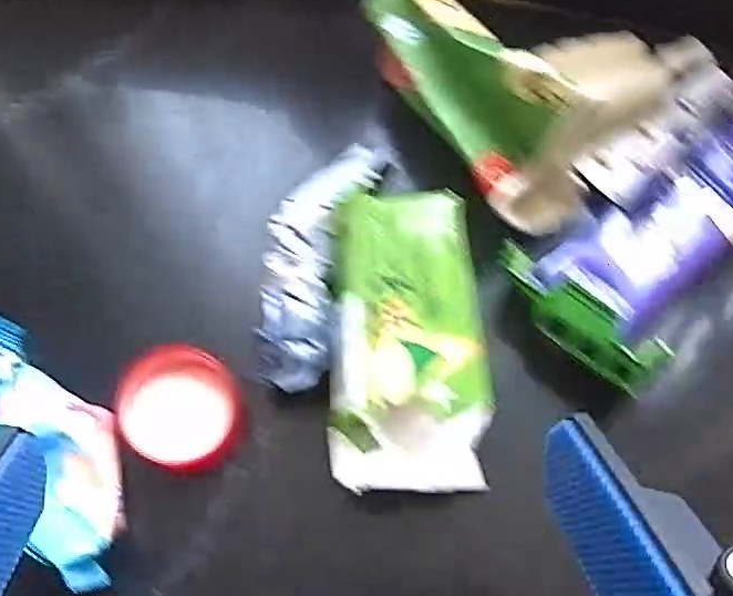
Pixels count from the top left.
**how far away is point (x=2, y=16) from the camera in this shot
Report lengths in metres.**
It's roughly 0.430 m from the lens.

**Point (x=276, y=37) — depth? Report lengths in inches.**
About 15.0 in from the camera.

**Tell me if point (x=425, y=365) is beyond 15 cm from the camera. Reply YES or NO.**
YES

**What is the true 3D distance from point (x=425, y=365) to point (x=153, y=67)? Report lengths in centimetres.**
That's roughly 25.8 cm.

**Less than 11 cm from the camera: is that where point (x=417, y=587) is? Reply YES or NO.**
NO

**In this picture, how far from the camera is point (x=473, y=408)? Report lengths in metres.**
I'd estimate 0.234 m.

